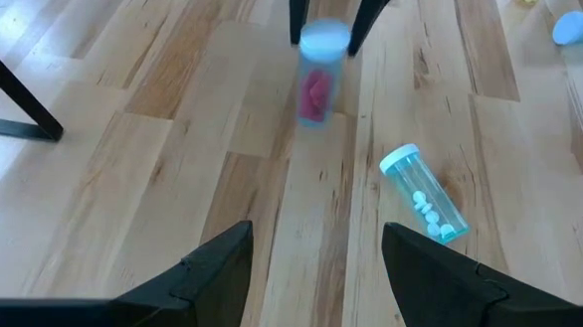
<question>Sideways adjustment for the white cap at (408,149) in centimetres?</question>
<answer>Right: 6.0 centimetres</answer>
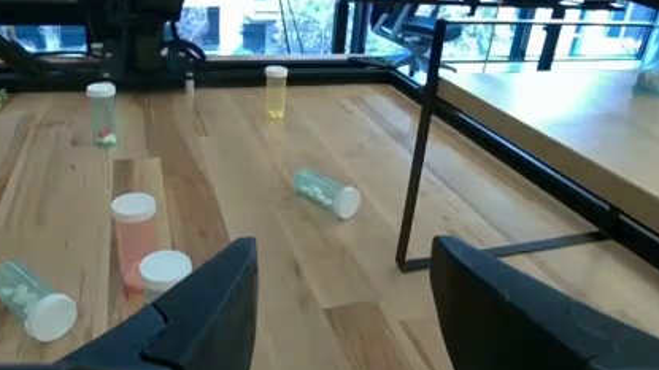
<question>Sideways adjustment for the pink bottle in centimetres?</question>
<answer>Left: 11.6 centimetres</answer>
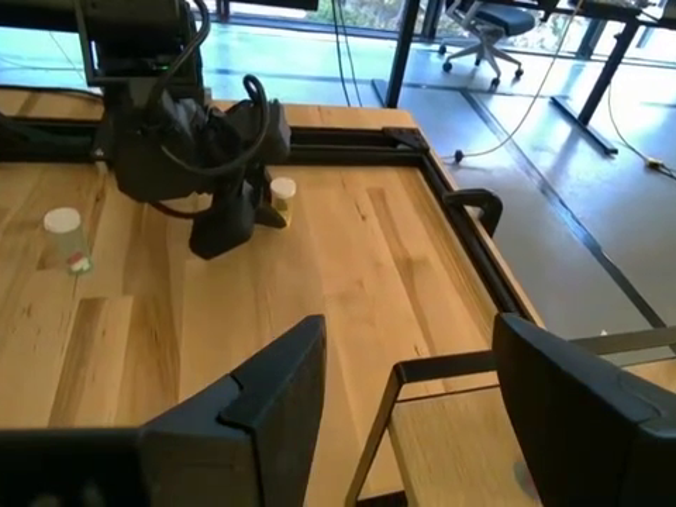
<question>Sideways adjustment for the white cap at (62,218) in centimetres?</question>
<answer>Left: 28.4 centimetres</answer>
